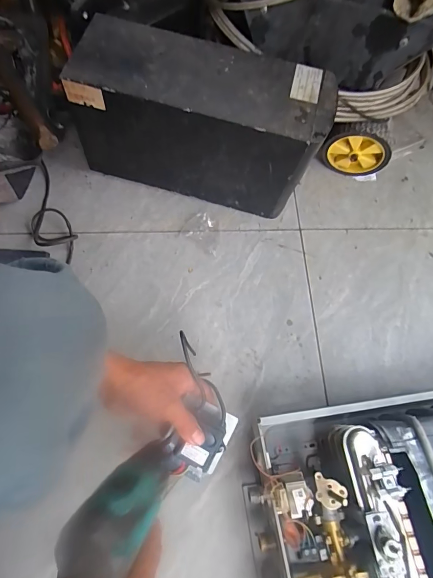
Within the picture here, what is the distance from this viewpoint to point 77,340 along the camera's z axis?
206 mm

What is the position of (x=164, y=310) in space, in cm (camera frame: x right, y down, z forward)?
(-9.5, 3.4, 62.6)

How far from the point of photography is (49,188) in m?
0.661

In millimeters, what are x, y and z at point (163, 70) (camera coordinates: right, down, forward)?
(-80, -329, 496)

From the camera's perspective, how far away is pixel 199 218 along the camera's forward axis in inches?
26.26

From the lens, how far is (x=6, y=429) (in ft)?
0.599

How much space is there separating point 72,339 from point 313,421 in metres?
0.475

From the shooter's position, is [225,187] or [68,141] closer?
[225,187]

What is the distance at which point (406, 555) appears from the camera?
0.461 metres

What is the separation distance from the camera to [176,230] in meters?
0.661

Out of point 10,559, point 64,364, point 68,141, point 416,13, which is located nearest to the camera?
point 64,364

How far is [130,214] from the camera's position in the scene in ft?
2.206

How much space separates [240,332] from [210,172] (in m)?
0.279

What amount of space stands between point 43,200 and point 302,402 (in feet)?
1.957

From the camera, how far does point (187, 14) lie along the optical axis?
57.2 cm

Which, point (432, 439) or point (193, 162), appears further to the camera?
point (193, 162)

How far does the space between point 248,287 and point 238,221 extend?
0.425 feet

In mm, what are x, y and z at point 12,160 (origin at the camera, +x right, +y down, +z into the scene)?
(-356, -226, 570)

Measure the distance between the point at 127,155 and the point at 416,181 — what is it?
0.576m

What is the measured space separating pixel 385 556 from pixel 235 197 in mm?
532

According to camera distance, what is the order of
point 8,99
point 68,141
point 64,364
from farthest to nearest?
point 68,141, point 8,99, point 64,364

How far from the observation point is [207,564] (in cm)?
52.5

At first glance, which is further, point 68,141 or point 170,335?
point 68,141
